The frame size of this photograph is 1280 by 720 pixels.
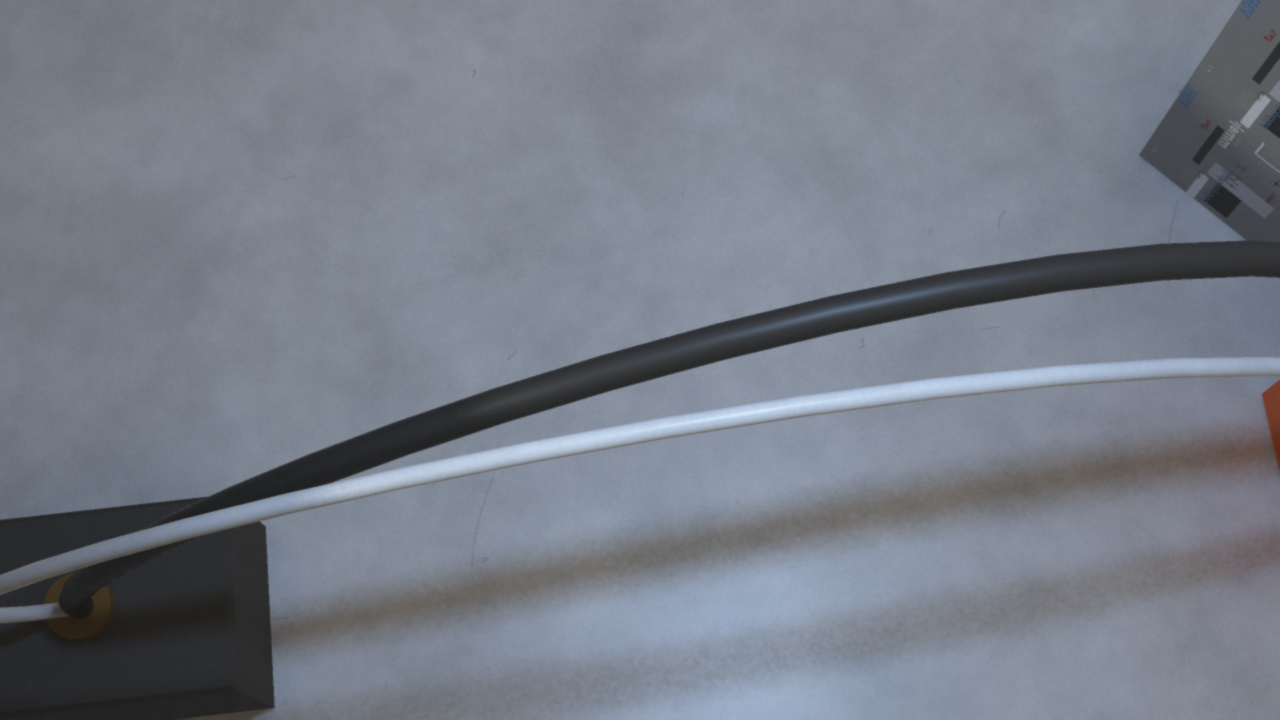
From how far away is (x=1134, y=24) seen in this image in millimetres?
732

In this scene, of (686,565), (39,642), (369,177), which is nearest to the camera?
(39,642)

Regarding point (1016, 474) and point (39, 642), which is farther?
point (1016, 474)

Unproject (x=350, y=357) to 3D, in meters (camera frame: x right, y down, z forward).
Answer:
(-0.117, -0.001, 0.692)

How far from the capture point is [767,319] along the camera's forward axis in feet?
1.392

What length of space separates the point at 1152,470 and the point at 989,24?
0.668 ft

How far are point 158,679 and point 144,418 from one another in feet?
0.431

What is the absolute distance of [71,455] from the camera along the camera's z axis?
68.1 cm

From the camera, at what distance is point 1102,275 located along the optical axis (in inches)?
16.86

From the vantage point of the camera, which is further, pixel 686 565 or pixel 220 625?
pixel 686 565

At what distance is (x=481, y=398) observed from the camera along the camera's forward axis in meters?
0.438

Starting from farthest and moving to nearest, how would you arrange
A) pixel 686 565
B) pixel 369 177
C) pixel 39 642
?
pixel 369 177, pixel 686 565, pixel 39 642

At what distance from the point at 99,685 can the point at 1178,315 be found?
1.441ft

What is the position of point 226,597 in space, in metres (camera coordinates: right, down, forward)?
(-0.146, 0.084, 0.600)

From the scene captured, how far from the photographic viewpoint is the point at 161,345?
2.276ft

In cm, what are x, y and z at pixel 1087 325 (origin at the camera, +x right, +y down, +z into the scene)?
(18.2, -1.4, 69.3)

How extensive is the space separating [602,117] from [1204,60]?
0.243 meters

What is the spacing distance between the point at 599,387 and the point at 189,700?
0.252 meters

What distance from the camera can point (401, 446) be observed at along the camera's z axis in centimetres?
44.6

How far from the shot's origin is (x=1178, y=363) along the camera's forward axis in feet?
1.385

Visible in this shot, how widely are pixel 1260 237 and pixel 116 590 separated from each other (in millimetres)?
465

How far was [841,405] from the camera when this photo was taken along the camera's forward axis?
39.7 centimetres
